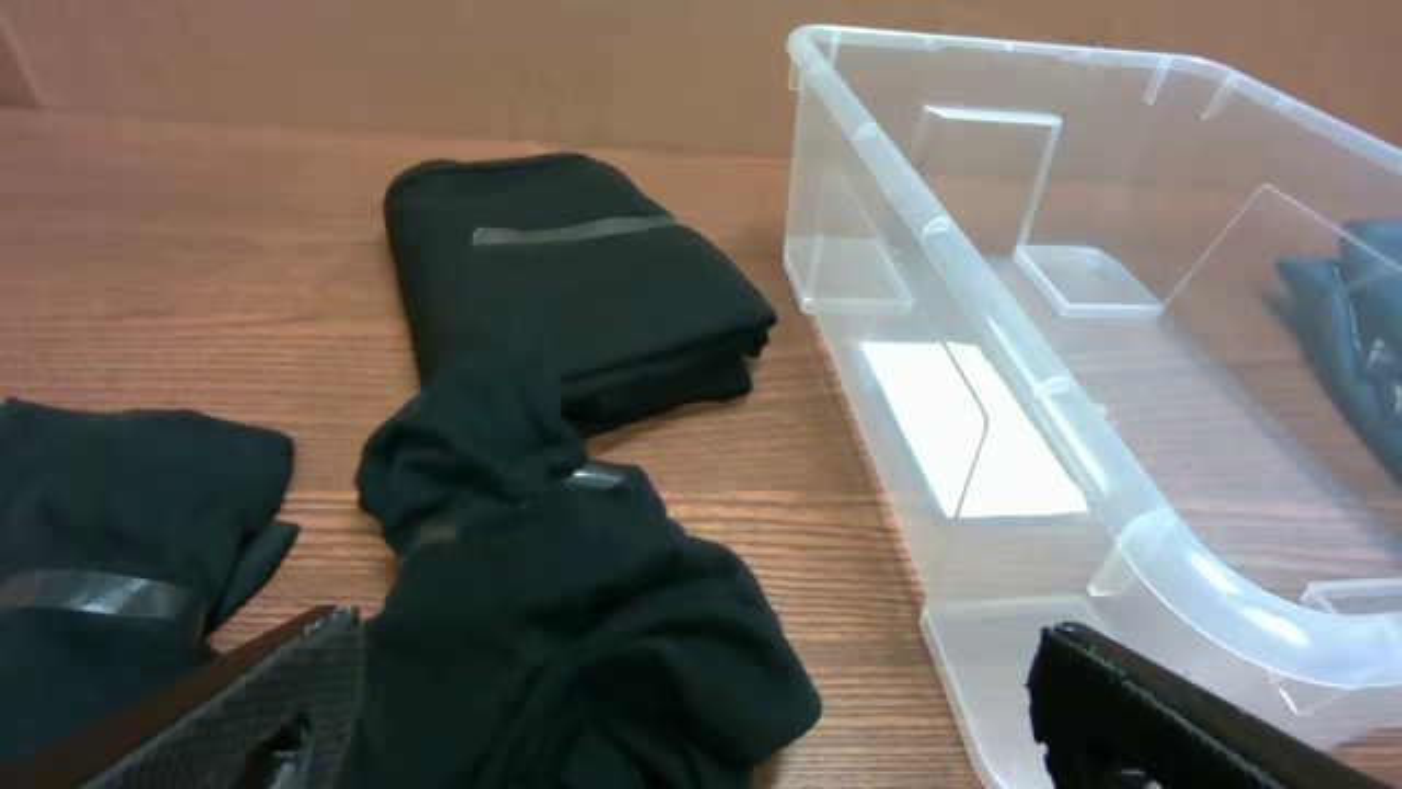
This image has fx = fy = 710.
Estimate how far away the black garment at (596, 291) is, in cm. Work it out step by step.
Real size ≈ 16.9 cm
Opposite edges: (407, 304), (748, 282)
Size in the image = √((748 − 407)² + (304 − 282)²) = 342 px
Depth = focal length × real size ÷ size in the image = 710 × 16.9 ÷ 342 = 35.1 cm
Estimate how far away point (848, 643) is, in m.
0.264
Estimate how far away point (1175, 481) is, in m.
0.346
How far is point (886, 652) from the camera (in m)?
0.263
